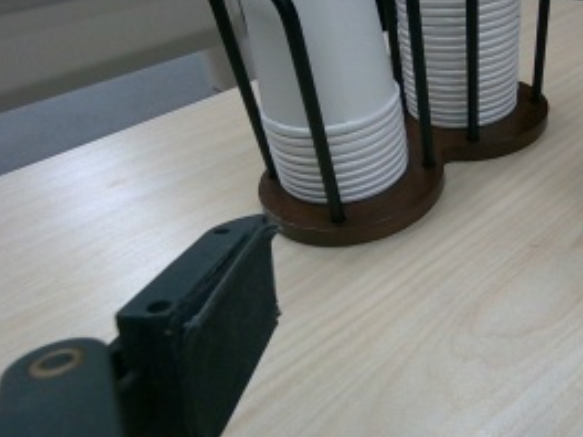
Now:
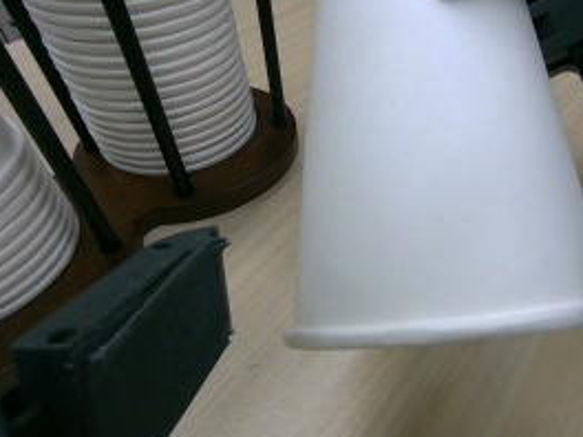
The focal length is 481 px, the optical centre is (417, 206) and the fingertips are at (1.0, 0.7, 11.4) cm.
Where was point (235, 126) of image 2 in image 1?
[508, 97]
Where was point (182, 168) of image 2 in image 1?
[476, 122]
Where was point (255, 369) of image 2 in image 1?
[536, 248]
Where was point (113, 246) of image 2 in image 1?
[431, 165]
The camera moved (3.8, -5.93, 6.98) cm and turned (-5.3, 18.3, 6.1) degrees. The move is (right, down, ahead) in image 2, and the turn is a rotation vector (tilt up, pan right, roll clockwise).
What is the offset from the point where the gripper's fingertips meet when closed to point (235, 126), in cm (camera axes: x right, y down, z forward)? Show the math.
Same point in image 1: (508, 97)
Lens distortion: small
Without the rotation = (508, 97) rotated by (5.3, -18.3, -6.1) degrees = (339, 48)
Parallax in x = 339 - 235 = 104 px
Pixels from centre = 339 - 417 = -78 px
Depth = (focal length * move right - pixels from centre * move ahead) / parallax = (481 * 3.8 - (-78) * 6.98) / 104 = (1827.8 - (-544.44)) / 104 = 2372.24 / 104 = 22.8 cm
Right of the camera = (x - centre x) * depth / focal length = (235 - 417) * 22.8 / 481 = -8.6 cm
Down from the camera = (y - centre y) * depth / focal length = (126 - 206) * 22.8 / 481 = -3.8 cm
Offset = (right, down, depth) - fingertips = (-8.6, -3.8, 22.8) - (1.0, 0.7, 11.4) = (-9.6, -4.5, 11.4) cm
Would the fingertips close on that exact spot? no
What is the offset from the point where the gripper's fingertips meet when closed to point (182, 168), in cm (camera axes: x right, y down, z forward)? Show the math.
Same point in image 1: (476, 122)
Lens distortion: small
Without the rotation = (476, 122) rotated by (5.3, -18.3, -6.1) degrees = (308, 76)
Parallax in x = 308 - 182 = 126 px
Pixels from centre = 308 - 417 = -109 px
Depth = (focal length * move right - pixels from centre * move ahead) / parallax = (481 * 3.8 - (-109) * 6.98) / 126 = (1827.8 - (-760.82)) / 126 = 2588.62 / 126 = 20.5 cm
Right of the camera = (x - centre x) * depth / focal length = (182 - 417) * 20.5 / 481 = -10.0 cm
Down from the camera = (y - centre y) * depth / focal length = (168 - 206) * 20.5 / 481 = -1.6 cm
Offset = (right, down, depth) - fingertips = (-10.0, -1.6, 20.5) - (1.0, 0.7, 11.4) = (-11.0, -2.3, 9.1) cm
Would the fingertips close on that exact spot? no
